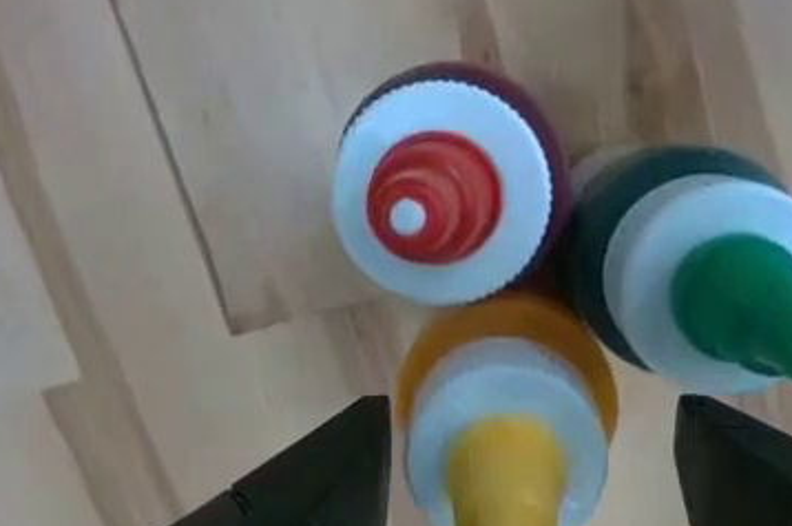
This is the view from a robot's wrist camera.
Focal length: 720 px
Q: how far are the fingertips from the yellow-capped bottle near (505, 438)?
~22 millimeters
